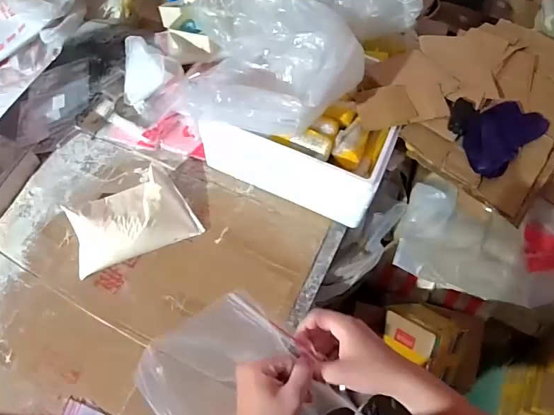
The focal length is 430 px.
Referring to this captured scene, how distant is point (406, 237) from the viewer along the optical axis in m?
1.119

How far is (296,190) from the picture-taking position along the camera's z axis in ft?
3.483

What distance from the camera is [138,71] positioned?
1.169 m

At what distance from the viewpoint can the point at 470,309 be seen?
1.368 metres

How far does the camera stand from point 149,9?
4.808 ft

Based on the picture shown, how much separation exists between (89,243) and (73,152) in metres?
0.349

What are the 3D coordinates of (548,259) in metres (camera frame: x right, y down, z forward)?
(0.743, 0.129, 1.003)

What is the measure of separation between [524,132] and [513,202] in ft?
0.728

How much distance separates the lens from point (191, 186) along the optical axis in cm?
114.3

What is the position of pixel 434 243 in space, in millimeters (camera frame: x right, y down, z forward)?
(411, 89, 1069)

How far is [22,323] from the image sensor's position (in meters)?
0.927

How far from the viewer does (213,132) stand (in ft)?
3.367

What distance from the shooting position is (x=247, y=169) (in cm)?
109.5

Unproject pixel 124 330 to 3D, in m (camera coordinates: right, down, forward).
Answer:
(-0.344, 0.279, 0.907)

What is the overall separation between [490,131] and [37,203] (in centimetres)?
124.2

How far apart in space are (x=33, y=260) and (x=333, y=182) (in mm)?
808
